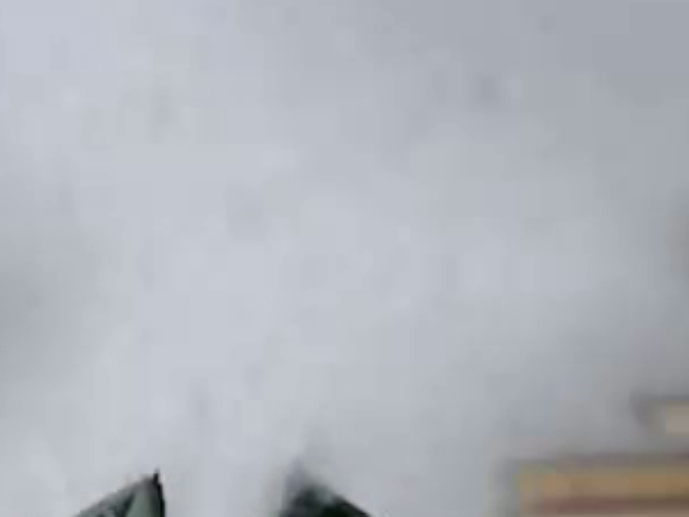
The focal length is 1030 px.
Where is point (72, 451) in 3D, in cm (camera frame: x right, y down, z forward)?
(-5.2, 3.7, 19.0)

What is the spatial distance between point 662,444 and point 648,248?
0.04 metres

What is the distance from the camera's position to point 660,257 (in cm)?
19.2

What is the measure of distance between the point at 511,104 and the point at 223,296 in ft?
0.20

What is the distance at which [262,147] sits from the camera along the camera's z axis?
0.19 m

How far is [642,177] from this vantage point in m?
0.19

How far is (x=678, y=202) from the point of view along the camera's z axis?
0.630ft

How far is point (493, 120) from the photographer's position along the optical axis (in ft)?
0.63

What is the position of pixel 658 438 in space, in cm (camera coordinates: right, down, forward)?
(5.6, 3.2, 19.2)

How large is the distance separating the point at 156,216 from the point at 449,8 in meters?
0.06

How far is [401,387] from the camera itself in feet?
0.63

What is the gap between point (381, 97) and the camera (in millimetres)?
191

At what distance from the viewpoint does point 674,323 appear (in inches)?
7.55

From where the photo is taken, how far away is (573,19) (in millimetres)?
192

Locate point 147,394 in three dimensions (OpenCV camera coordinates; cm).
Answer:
(-3.7, 2.6, 19.1)

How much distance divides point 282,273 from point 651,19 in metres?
0.08

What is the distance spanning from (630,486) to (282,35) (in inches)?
4.03

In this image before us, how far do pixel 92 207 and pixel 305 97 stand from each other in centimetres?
4.4
